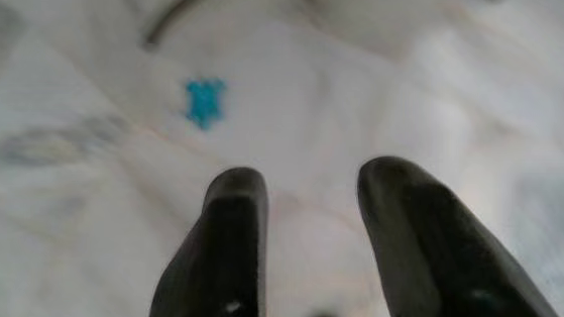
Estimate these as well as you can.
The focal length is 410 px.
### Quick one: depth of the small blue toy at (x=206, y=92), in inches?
The depth is 28.5 in.

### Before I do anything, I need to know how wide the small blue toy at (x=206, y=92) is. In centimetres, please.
About 5.5 cm across.

